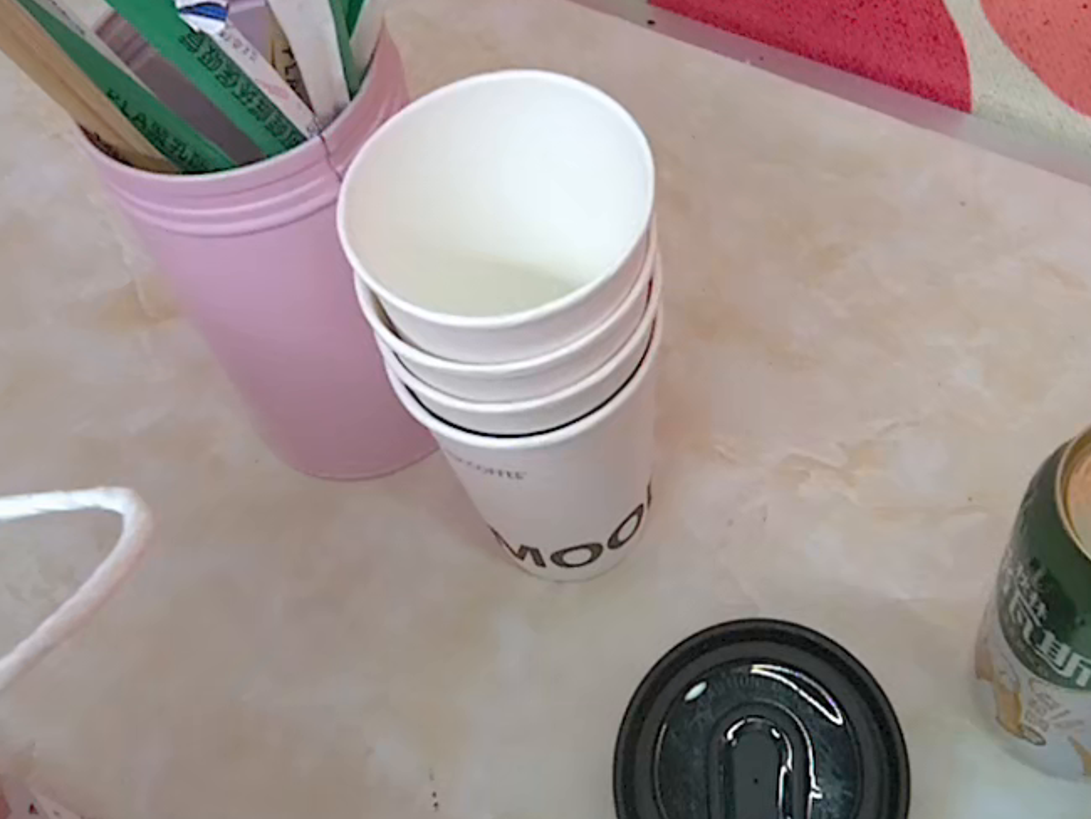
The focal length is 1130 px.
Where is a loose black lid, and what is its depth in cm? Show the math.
Location: (761, 789)
Edges: (611, 792), (908, 792)
Span in the image = 908 - 611 = 297 px
Actual span ≈ 8.7 cm
Distance from the camera = focal length * actual span / span in the image = 1130 * 8.7 / 297 = 33.1 cm
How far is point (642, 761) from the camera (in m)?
0.335
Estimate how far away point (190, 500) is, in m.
0.467
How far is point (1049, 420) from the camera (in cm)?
44.4
